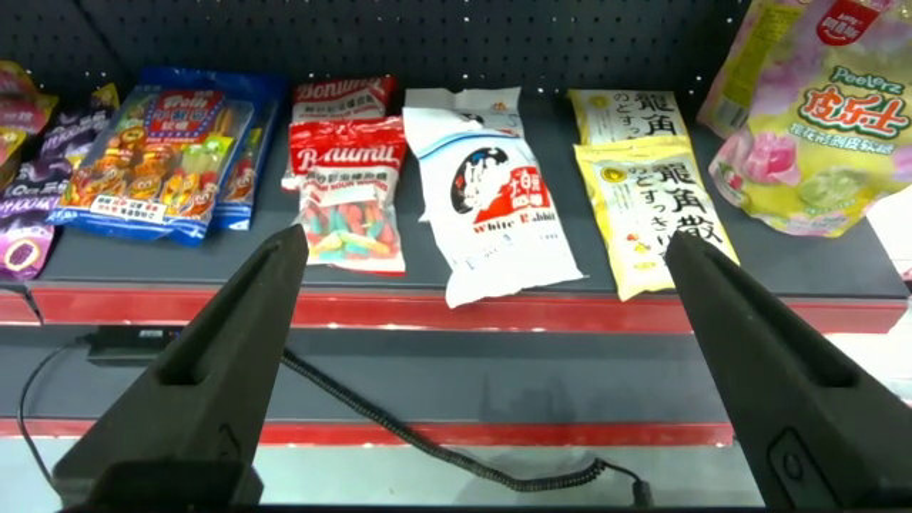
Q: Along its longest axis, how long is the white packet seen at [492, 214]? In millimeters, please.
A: 175
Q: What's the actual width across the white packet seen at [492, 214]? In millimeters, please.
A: 115
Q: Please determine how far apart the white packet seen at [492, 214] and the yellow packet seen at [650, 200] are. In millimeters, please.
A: 168
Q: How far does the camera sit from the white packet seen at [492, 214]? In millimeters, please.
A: 445
